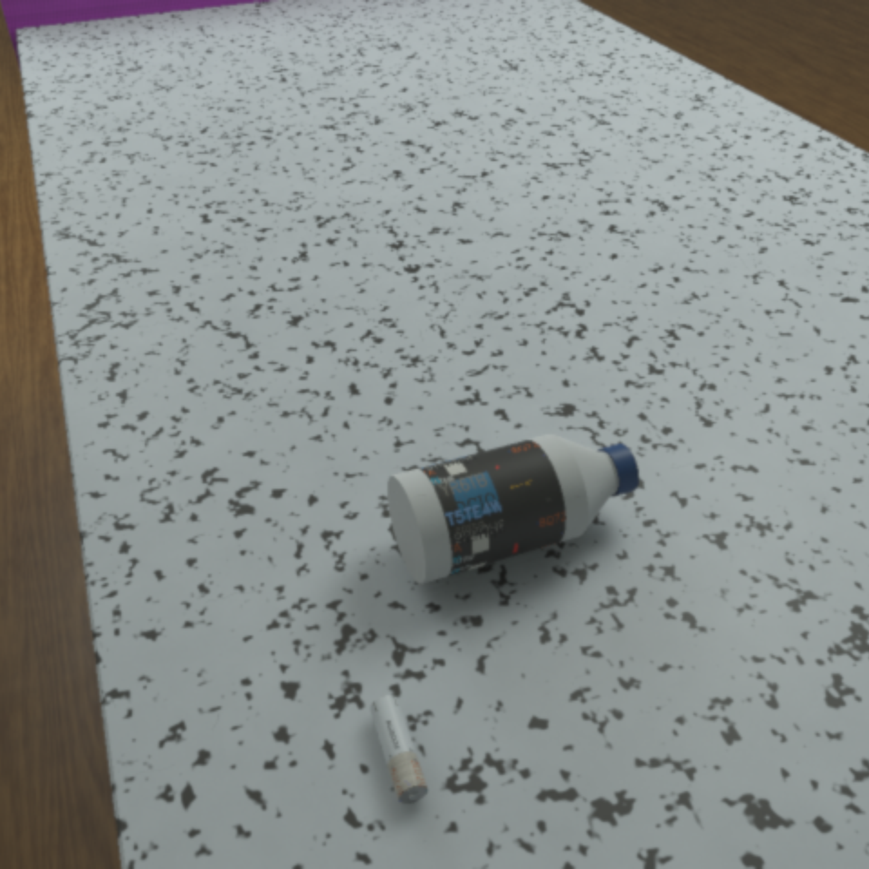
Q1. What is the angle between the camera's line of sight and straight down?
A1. Roughly 50°.

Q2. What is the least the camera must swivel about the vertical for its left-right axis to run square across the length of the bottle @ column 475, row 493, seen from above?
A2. Roughly 69°.

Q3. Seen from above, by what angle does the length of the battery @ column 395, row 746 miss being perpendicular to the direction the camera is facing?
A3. Roughly 72°.

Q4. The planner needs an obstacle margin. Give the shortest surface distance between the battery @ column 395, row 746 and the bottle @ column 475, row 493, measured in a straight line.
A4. Roughly 6.9 cm.

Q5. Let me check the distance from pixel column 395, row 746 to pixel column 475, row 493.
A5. Roughly 13.7 cm.

